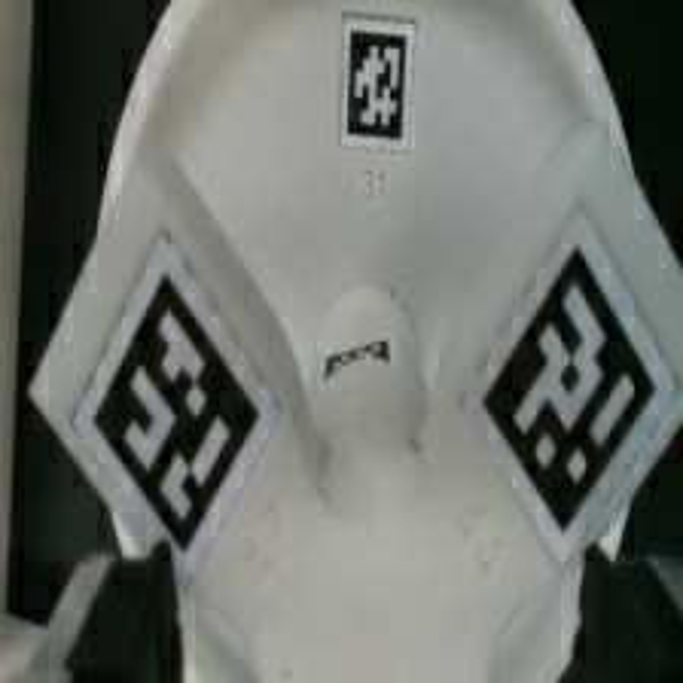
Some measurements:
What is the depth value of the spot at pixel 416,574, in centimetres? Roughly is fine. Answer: 8 cm.
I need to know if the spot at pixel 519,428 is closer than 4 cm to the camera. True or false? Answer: False.
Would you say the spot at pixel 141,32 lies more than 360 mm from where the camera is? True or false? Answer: False.
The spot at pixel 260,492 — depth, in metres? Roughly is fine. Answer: 0.08 m.
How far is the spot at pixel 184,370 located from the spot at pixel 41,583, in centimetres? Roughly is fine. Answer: 18 cm.
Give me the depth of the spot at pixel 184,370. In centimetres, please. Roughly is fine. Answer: 8 cm.
